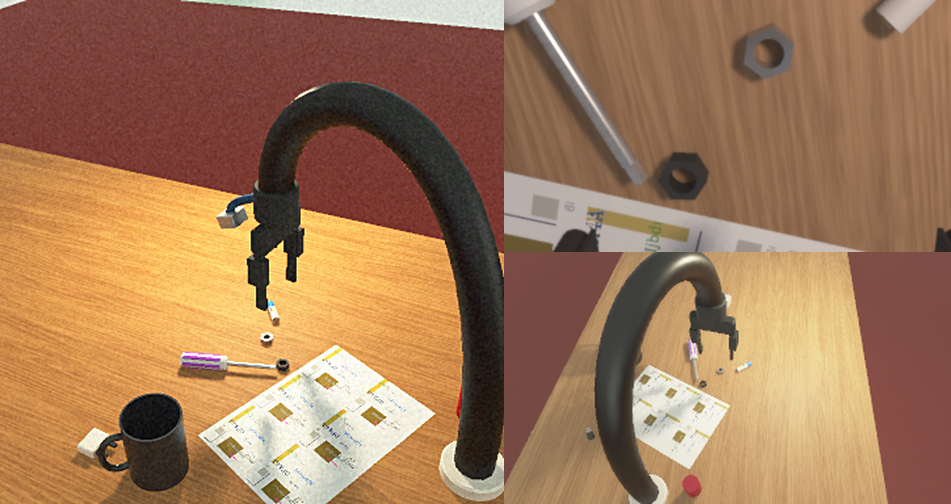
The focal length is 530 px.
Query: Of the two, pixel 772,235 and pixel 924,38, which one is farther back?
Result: pixel 772,235
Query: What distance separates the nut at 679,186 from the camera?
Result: ~9.8 inches
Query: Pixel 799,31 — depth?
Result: ~8.7 inches
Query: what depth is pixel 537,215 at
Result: ~10.4 inches
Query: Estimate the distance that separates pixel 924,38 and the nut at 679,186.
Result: ~5.0 inches
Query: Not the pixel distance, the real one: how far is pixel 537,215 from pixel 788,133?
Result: ~5.1 inches
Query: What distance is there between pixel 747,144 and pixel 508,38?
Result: ~4.4 inches
